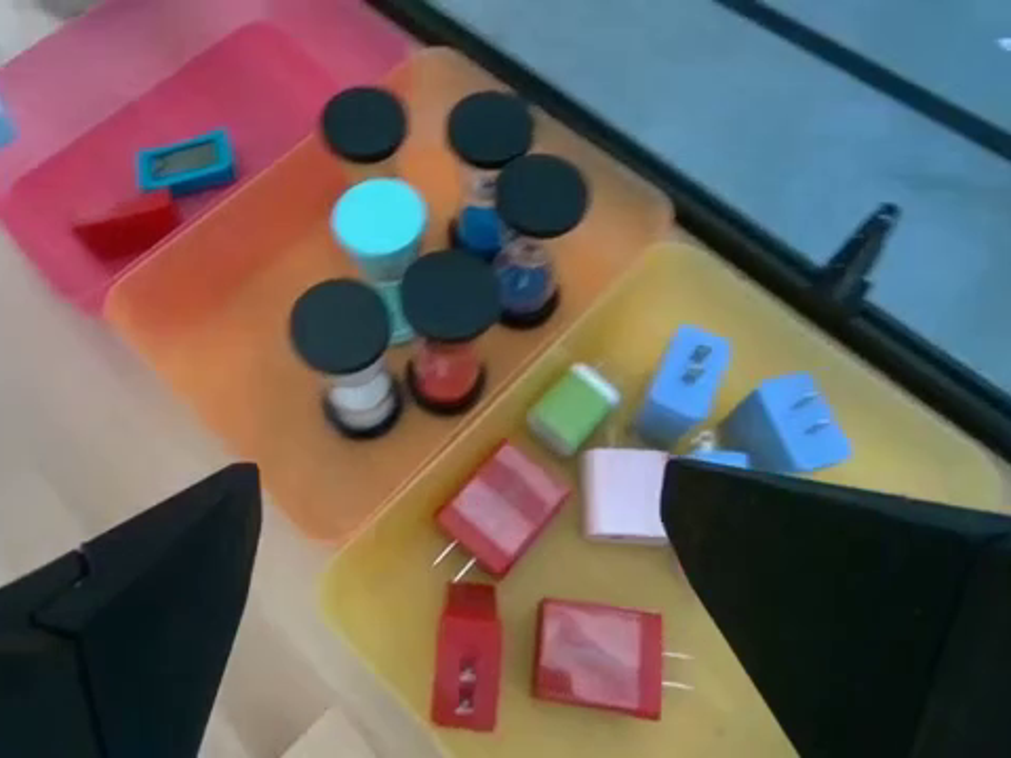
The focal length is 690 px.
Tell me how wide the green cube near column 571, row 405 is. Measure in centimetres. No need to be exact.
Roughly 3 cm.

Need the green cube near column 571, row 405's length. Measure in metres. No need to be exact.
Roughly 0.05 m.

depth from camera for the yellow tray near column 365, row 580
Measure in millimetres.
Roughly 356 mm.

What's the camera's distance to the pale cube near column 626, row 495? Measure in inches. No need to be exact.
Roughly 13 in.

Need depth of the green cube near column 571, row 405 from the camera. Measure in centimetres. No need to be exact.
Roughly 35 cm.

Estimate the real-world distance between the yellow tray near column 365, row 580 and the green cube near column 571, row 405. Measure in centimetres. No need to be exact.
Roughly 14 cm.

